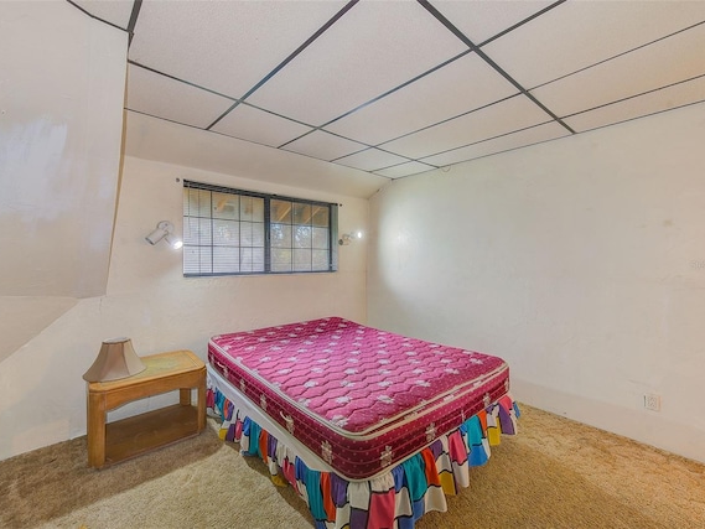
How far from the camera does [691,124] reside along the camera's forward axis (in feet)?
7.10

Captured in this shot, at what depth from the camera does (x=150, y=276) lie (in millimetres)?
2563

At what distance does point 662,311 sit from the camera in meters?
2.28

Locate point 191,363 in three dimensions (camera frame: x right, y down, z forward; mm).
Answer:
(-1255, 768, 2354)

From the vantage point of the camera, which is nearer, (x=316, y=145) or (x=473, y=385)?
(x=473, y=385)

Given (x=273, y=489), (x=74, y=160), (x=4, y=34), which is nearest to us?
(x=4, y=34)

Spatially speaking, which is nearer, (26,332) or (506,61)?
(506,61)

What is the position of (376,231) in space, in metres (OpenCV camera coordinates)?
(0.30, -0.45, 4.22)

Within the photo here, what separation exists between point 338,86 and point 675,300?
8.68ft

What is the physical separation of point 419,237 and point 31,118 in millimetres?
3254

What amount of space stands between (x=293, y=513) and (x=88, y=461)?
4.60ft

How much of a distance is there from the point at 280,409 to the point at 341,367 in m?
0.52

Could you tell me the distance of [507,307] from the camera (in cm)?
302

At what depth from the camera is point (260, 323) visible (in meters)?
3.25

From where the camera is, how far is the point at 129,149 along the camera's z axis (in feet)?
7.74

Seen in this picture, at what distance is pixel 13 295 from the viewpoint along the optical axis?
1731 millimetres

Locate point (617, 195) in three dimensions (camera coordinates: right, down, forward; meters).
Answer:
(1.98, -0.52, 2.44)

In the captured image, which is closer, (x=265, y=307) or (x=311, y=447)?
(x=311, y=447)

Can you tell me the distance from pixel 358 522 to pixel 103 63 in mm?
2270

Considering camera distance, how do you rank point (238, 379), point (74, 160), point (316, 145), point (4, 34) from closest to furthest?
point (4, 34) < point (74, 160) < point (238, 379) < point (316, 145)

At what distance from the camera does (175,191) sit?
2.68 metres

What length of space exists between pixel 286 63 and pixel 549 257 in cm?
254

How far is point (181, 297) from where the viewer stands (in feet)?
8.93
